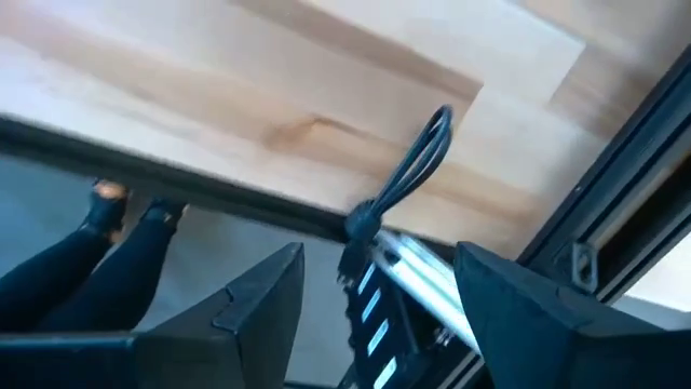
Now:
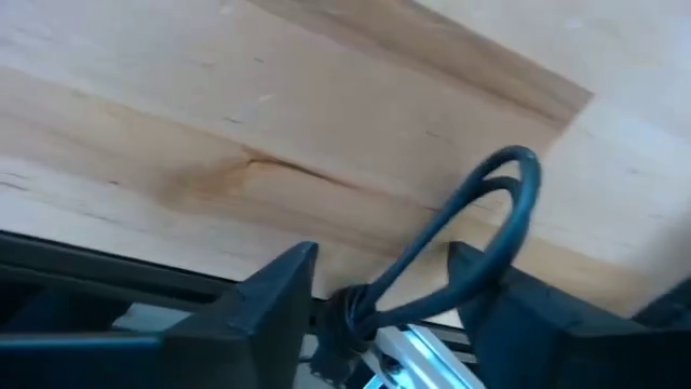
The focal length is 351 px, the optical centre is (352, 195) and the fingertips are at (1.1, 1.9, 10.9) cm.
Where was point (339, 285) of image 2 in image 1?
[359, 201]
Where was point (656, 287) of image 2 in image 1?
[549, 208]
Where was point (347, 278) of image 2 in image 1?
[363, 194]
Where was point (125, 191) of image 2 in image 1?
[247, 141]
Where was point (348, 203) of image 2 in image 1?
[364, 146]
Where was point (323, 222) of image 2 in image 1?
[352, 158]
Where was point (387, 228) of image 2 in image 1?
[384, 161]
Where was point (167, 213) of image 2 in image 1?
[269, 153]
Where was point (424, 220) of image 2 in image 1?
[404, 156]
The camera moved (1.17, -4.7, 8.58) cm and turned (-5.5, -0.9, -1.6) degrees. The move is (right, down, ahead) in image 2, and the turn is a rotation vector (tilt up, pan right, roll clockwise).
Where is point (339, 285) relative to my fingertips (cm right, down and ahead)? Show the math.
Same point in image 1: (359, 201)
Lens distortion: small
Without the rotation = (359, 201) rotated by (5.5, 0.9, 1.6) degrees = (365, 168)
Shift in y = 168 − 285 = -117 px
Pixels from centre = 168 − 195 = -27 px
Depth = (focal length × move down − pixels from centre × move ahead) / shift = (351 × (-4.7) − (-27) × 8.58) / (-117) = (-1649.7 − (-231.66)) / (-117) = -1418.04 / (-117) = 12.1 cm
Right of the camera = (x − centre x) × depth / focal length = (339 − 352) × 12.1 / 351 = -0.4 cm
Down from the camera = (y − centre y) × depth / focal length = (285 − 195) × 12.1 / 351 = 3.1 cm
From the fingertips = (right, down, depth) − fingertips = (-0.4, 3.1, 12.1) − (1.1, 1.9, 10.9) = (-1.5, 1.2, 1.2) cm
Would the fingertips close on that exact spot? maybe
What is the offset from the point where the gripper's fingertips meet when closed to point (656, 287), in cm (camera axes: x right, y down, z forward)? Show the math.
Same point in image 1: (549, 208)
Lens distortion: small
Without the rotation = (549, 208) rotated by (5.5, 0.9, 1.6) degrees = (556, 180)
Shift in y = 180 − 287 = -107 px
Pixels from centre = 180 − 195 = -15 px
Depth = (focal length × move down − pixels from centre × move ahead) / shift = (351 × (-4.7) − (-15) × 8.58) / (-107) = (-1649.7 − (-128.7)) / (-107) = -1521 / (-107) = 14.2 cm
Right of the camera ≈ 12.5 cm
Down from the camera ≈ 3.8 cm
From the fingertips = (right, down, depth) − fingertips = (12.5, 3.8, 14.2) − (1.1, 1.9, 10.9) = (11.4, 1.9, 3.3) cm
Would the fingertips close on that exact spot? no
